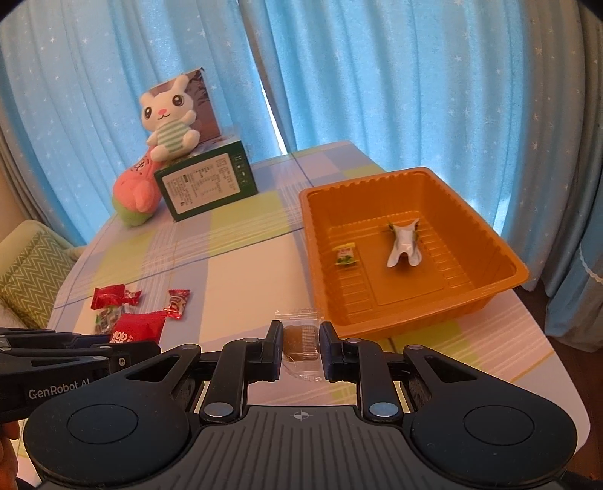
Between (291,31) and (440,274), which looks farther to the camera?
(291,31)

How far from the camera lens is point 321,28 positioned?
592 mm

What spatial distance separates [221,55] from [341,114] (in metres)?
0.394

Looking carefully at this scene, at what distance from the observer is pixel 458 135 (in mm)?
742

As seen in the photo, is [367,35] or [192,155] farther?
[367,35]

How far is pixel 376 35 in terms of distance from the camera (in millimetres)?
583

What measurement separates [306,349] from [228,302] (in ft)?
0.879

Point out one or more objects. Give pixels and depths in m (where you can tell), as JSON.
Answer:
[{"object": "clear-wrapped brown candy", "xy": [300, 341]}, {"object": "orange tray", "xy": [486, 234], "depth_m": 0.269}]

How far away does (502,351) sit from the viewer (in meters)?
0.226

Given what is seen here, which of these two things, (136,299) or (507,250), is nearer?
(507,250)

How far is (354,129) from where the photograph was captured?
78.8 centimetres

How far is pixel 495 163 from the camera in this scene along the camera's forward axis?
0.726 meters

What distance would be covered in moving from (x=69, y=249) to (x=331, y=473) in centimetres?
163.3

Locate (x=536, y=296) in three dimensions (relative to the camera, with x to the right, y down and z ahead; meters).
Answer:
(1.146, 0.168, 1.006)

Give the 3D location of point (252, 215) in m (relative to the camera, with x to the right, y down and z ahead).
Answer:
(-0.090, -0.088, 0.534)

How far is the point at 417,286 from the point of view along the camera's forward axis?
1.057 ft

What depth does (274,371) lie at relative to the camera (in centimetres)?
9.1

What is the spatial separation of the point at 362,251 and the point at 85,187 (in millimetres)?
1310
